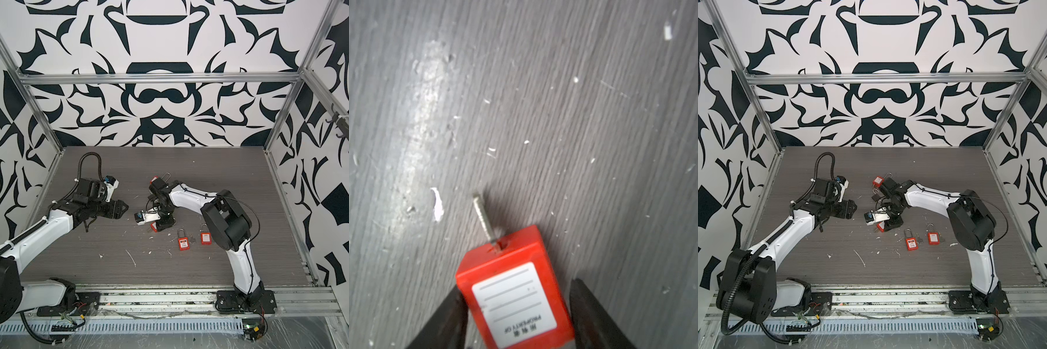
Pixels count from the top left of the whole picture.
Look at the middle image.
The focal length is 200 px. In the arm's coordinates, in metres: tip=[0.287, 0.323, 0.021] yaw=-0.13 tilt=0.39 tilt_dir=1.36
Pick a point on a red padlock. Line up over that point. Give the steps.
Red padlock: at (514, 290)
Going straight down, the gripper lands at: (518, 288)
Gap right in the image ≈ -0.002 m
Gap up in the image ≈ 0.009 m
Image right, in the arm's axes = (cos(yaw), sin(yaw)) = (cos(-0.13), sin(-0.13)) = (0.992, -0.130)
Image up, in the arm's axes = (-sin(yaw), cos(yaw)) = (0.130, 0.992)
Move = gap right * image right + gap up * image up = -0.002 * (0.992, -0.130) + 0.009 * (0.130, 0.992) = (-0.001, 0.009) m
Target = tip + move = (0.287, 0.323) + (-0.001, 0.009) = (0.286, 0.332) m
Length of the move = sqrt((-0.001)^2 + 0.009^2) = 0.009 m
Already lined up (within 0.02 m)? 0.009 < 0.02, so yes
